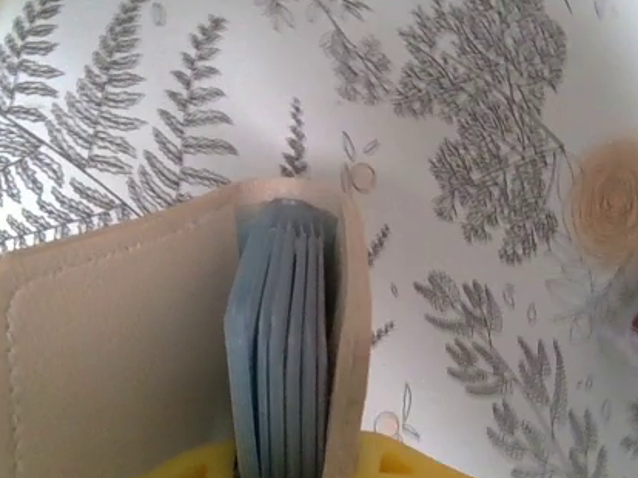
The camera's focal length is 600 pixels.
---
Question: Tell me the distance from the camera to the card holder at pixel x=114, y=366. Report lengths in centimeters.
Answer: 9.3

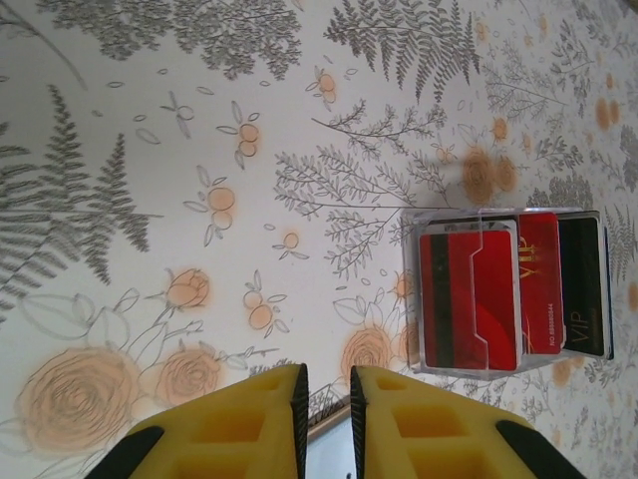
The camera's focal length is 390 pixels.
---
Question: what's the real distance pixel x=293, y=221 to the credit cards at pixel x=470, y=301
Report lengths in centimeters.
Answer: 11.8

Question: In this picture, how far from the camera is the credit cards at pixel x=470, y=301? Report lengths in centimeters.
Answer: 23.5

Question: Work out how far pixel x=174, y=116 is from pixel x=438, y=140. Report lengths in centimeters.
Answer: 18.5

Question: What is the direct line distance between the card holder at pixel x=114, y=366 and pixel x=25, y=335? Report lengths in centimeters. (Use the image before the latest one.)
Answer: 1.4

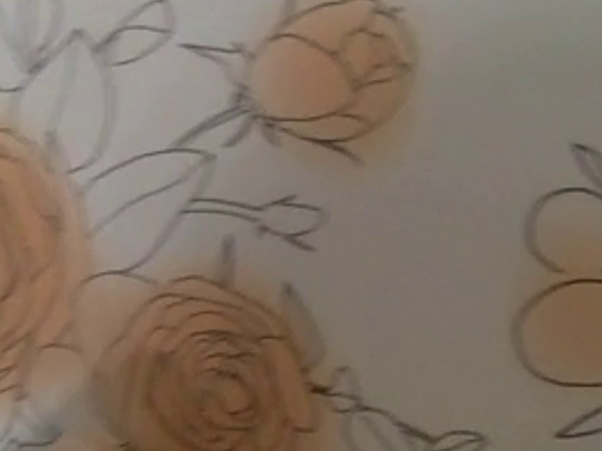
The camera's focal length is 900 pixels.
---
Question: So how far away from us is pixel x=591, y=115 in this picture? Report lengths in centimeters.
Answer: 9.4

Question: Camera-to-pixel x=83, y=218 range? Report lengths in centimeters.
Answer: 11.3

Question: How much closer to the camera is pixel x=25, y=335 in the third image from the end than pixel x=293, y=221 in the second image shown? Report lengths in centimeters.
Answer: 12.0

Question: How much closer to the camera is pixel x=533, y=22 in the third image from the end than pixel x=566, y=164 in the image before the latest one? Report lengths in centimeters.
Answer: 22.1

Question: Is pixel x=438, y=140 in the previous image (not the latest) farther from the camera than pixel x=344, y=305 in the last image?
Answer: Yes

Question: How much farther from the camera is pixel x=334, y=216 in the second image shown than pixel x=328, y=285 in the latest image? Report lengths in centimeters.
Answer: 12.1

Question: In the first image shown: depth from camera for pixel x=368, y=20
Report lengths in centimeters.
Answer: 16.4

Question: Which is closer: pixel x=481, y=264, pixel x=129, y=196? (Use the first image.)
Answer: pixel x=129, y=196

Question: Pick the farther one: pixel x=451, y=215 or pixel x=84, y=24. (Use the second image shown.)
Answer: pixel x=451, y=215

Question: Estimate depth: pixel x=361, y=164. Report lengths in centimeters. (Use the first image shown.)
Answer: 16.8

